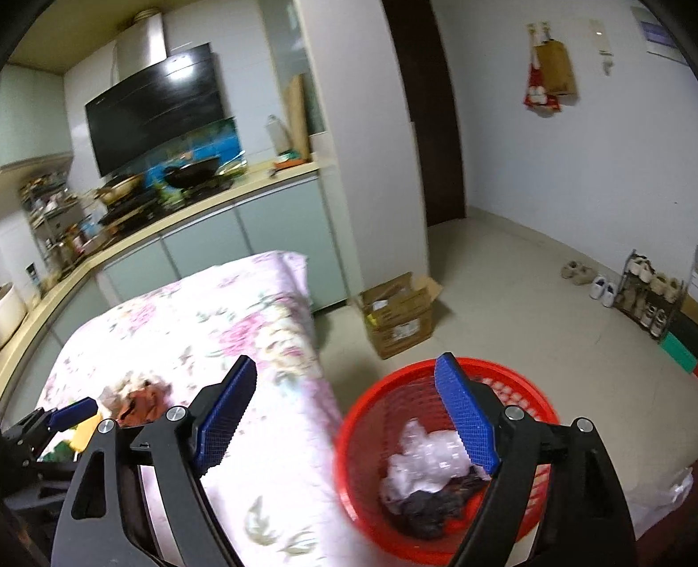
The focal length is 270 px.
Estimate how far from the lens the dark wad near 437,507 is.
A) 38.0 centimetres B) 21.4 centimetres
B)
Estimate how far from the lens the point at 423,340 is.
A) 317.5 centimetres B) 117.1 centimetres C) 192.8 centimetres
B)
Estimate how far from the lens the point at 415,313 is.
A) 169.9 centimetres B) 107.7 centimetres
B)
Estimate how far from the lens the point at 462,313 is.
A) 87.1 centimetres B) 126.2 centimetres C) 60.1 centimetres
B)
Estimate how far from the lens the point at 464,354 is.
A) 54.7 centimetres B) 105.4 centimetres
B)
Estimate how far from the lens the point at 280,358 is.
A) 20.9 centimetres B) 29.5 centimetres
B)
